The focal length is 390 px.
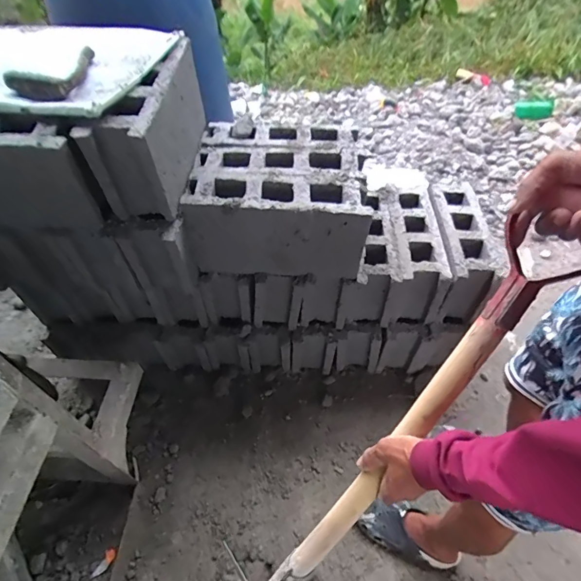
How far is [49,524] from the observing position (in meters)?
1.000

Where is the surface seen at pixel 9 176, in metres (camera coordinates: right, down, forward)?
(-0.487, -0.198, 0.673)

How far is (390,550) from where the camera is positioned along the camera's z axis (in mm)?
940

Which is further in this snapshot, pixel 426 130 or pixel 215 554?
pixel 426 130

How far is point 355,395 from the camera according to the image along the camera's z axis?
1.205m

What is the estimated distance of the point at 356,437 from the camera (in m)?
1.130

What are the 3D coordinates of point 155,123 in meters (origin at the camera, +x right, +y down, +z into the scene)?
(-0.240, -0.298, 0.691)

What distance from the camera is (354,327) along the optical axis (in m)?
1.109

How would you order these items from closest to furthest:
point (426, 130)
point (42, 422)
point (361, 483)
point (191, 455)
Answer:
point (361, 483)
point (42, 422)
point (191, 455)
point (426, 130)

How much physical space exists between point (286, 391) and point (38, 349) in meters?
0.890

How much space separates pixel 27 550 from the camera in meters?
0.965

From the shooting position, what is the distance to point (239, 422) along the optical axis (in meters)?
1.164

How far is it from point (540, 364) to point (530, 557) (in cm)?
63.9

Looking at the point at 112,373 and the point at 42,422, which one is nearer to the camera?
the point at 42,422

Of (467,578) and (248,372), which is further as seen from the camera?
(248,372)

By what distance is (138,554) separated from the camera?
3.147ft

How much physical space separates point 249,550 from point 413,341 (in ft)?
2.254

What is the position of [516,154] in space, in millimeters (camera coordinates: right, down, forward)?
(1238, -746, 2129)

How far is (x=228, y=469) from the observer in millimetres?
1085

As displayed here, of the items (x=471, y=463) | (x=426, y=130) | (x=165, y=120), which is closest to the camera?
(x=471, y=463)

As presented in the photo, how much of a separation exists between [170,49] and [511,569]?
1.430 meters

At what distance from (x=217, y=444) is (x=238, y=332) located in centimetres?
33.5

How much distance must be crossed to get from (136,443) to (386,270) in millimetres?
863
